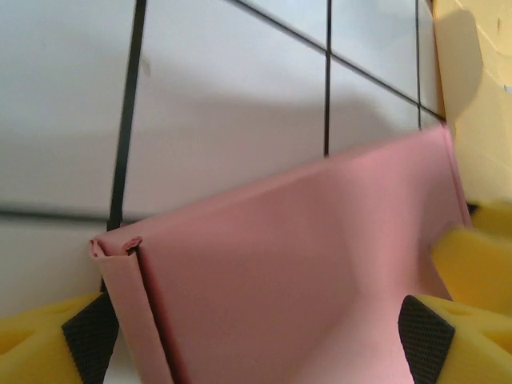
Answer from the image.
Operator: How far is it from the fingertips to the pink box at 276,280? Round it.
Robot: 0.01 metres.
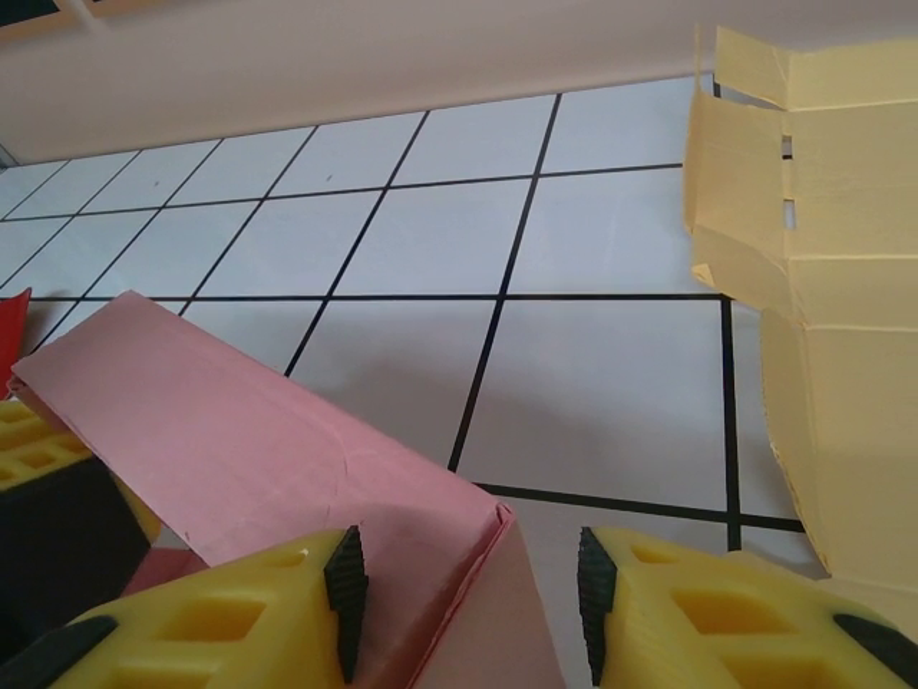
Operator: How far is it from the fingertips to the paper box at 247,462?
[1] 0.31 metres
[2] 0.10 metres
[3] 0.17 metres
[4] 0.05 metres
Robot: 4
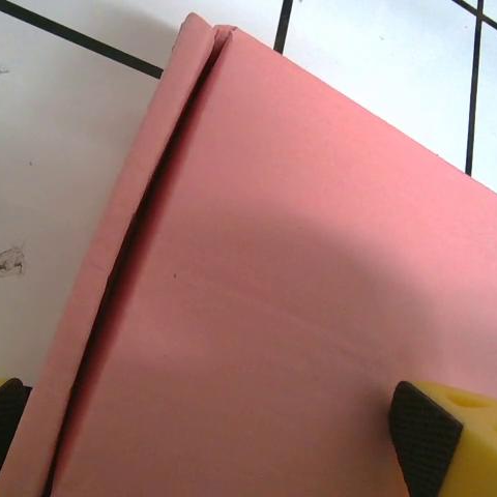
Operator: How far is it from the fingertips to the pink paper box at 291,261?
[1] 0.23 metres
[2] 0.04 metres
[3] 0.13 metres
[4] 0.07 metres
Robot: 2
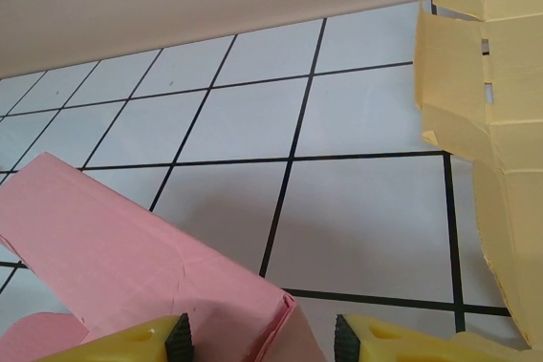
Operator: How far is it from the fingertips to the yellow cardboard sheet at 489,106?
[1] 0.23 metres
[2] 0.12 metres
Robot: 1
